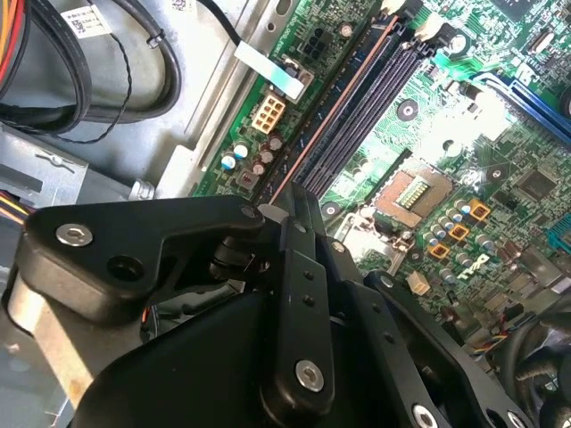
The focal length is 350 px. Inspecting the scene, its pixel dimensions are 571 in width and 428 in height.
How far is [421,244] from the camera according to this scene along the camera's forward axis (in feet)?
0.810

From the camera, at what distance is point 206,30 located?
0.186m

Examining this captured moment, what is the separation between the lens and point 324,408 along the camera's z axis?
58mm

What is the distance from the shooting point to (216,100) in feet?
0.668

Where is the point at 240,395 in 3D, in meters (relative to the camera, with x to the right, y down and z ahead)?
(-0.008, 0.032, 0.061)

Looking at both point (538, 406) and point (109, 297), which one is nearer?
point (109, 297)

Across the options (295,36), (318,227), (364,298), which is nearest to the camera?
(364,298)

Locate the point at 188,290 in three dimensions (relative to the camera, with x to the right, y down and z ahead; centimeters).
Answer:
(-2.8, 2.2, 10.1)

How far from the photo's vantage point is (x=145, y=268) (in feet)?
0.231

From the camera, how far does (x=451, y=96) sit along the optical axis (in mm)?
194

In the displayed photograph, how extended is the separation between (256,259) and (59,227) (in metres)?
0.056

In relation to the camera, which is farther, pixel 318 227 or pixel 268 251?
pixel 318 227

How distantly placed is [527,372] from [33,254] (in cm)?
25.5

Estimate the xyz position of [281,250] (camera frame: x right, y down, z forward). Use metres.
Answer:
(-0.001, 0.010, 0.101)

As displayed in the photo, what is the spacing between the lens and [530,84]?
0.192 metres

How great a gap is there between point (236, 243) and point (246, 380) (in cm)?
4.7

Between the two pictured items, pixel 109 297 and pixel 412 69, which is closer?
pixel 109 297

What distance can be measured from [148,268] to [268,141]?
0.134 m

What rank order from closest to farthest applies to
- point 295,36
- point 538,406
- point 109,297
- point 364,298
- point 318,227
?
point 109,297 → point 364,298 → point 318,227 → point 295,36 → point 538,406

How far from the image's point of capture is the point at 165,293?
0.307 feet

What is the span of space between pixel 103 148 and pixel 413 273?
22.6 cm

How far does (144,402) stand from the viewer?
0.173 feet
